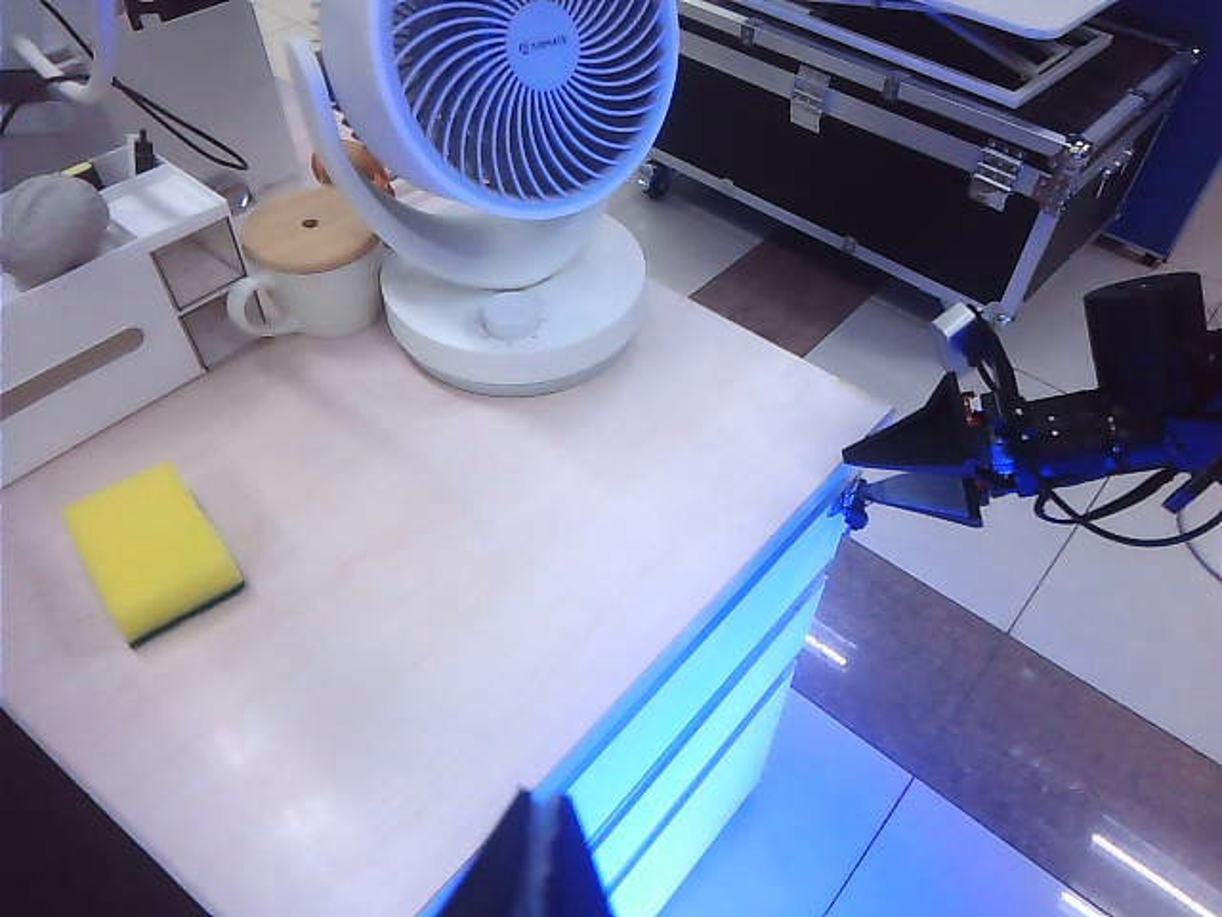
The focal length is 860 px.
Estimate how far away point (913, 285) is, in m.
2.017
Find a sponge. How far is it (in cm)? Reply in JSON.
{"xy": [159, 562], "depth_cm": 50.6}
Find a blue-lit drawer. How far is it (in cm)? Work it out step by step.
Position in the image: (655, 797)
Endpoints: (598, 868), (820, 595)
Size in the image = sqrt((820 - 598)**2 + (868 - 595)**2) = 352 px
Actual size ~ 31.5 cm
Depth = focal length * actual size / size in the image = 860 * 31.5 / 352 = 77.0 cm
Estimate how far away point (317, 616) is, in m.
0.521
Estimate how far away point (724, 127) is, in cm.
195.0
